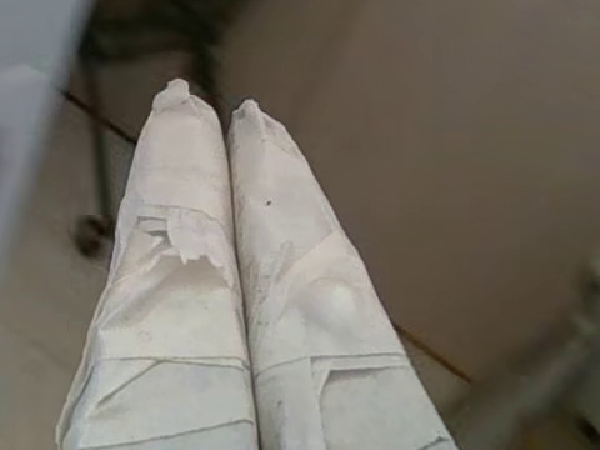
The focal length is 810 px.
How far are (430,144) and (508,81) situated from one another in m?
0.220

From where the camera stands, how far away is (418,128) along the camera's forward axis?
1.876 m

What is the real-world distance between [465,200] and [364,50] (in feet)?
1.324

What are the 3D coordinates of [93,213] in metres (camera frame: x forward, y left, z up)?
(2.012, 0.527, 0.030)

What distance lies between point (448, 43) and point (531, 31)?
0.546ft

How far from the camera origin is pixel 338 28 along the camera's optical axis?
186.0 centimetres

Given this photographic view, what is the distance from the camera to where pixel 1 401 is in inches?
59.66

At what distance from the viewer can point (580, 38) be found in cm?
165.5

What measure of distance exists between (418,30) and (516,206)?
435mm

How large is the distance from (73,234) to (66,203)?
0.124 meters

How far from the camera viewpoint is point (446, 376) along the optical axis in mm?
2040

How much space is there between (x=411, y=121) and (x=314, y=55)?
0.894ft

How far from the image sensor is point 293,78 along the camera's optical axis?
1965 millimetres

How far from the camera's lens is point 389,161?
194.2 cm

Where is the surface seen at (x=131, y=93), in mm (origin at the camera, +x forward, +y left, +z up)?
(2134, 454, 357)

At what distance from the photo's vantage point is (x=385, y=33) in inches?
71.58

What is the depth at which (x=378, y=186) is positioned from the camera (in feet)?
6.494

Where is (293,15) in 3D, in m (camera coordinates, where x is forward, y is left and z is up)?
(1.900, 0.020, 0.491)
